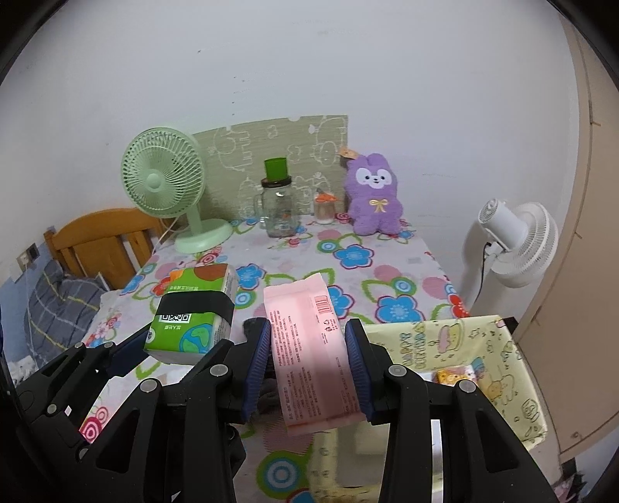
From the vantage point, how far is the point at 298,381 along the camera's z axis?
0.103m

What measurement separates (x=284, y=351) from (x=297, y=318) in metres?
0.021

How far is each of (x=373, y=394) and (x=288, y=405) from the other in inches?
1.74

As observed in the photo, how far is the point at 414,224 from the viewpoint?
705mm

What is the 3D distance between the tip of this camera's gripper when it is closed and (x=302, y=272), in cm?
33.1

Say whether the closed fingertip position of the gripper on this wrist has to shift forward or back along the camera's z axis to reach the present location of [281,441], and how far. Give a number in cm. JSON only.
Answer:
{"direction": "forward", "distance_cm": 7.7}

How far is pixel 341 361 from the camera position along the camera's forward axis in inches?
4.21

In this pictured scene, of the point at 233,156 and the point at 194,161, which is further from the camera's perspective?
the point at 233,156

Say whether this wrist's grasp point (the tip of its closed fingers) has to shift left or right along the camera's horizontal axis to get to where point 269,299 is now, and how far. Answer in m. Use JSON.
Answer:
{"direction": "left", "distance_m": 0.024}

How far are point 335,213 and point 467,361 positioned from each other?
49.1 centimetres

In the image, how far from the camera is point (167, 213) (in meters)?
0.475

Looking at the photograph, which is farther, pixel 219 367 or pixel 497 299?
pixel 497 299

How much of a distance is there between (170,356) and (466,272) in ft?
3.266

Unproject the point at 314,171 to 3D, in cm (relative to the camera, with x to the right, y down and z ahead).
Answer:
(1.9, -26.0, 62.7)

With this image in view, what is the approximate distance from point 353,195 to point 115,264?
3.167 ft

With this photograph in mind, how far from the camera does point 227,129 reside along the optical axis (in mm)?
555

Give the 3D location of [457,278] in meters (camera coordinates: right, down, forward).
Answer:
(0.600, 0.054, 0.823)

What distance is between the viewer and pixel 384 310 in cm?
35.8

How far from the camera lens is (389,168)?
0.562 meters

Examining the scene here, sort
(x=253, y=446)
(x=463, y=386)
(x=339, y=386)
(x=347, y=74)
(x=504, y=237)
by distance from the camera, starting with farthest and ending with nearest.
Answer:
(x=504, y=237)
(x=347, y=74)
(x=253, y=446)
(x=339, y=386)
(x=463, y=386)

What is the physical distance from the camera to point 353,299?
0.385m

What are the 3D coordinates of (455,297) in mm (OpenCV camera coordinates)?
(263, 57, 361)

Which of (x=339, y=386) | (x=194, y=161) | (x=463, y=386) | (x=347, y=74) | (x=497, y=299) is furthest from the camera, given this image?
(x=497, y=299)

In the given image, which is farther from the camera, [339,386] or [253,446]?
[253,446]

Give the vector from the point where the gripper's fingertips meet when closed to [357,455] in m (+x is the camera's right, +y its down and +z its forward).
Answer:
(0.049, 0.155, 0.051)

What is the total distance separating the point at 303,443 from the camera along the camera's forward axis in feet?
0.665

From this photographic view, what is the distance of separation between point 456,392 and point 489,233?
708 mm
